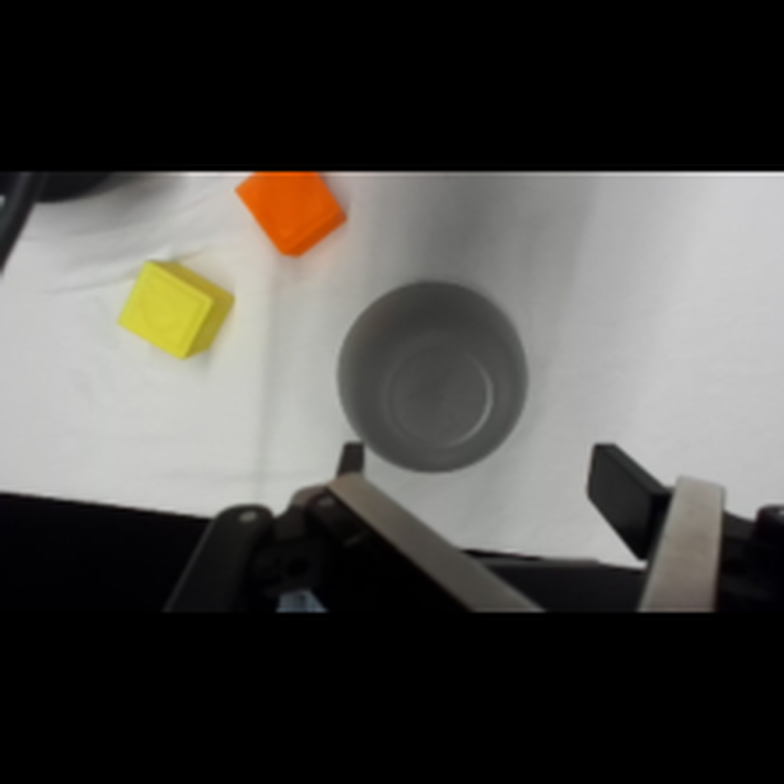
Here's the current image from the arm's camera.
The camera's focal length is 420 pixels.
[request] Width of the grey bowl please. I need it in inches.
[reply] approx. 6.3 in
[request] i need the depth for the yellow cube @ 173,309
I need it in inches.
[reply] approx. 12.6 in
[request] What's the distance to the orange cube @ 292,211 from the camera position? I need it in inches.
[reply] approx. 12.0 in
